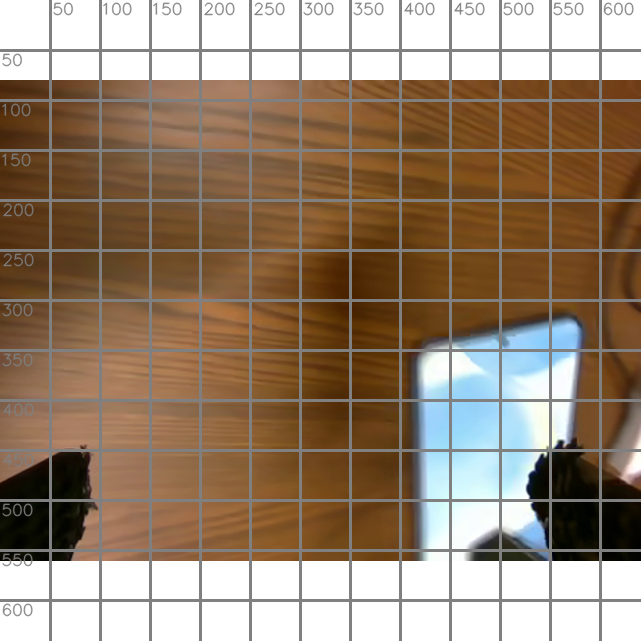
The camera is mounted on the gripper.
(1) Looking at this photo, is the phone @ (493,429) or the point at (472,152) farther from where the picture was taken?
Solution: Looking at the phone @ (493,429) and the point at (472,152), the one further back is the point at (472,152).
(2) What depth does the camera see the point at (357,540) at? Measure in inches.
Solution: In this image, the depth of the point at (357,540) is roughly 16.1 inches.
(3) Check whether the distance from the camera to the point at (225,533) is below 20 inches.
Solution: yes
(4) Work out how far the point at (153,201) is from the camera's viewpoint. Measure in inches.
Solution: From the lens, the point at (153,201) is about 8.4 inches away.
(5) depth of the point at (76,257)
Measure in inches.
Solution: The distance between the lens and the point at (76,257) is 8.2 inches.
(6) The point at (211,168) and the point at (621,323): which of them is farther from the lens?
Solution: In this photo, of the point at (211,168) and the point at (621,323), the more distant one is the point at (621,323).
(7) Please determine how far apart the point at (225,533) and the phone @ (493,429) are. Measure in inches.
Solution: From the point at (225,533) to the phone @ (493,429) it is 9.5 inches.
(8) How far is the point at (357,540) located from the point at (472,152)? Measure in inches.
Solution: The distance from the point at (357,540) to the point at (472,152) is 13.6 inches.
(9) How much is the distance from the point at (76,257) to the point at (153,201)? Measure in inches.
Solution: Measured in 3D, the distance from the point at (76,257) to the point at (153,201) is 1.9 inches.
